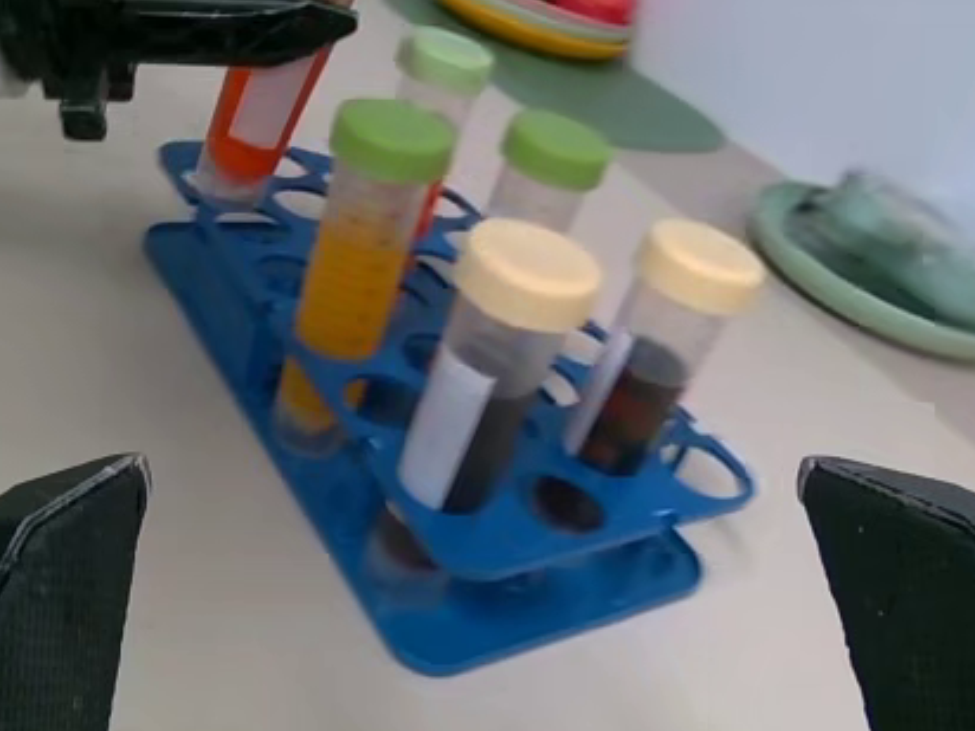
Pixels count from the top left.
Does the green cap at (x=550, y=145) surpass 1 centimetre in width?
yes
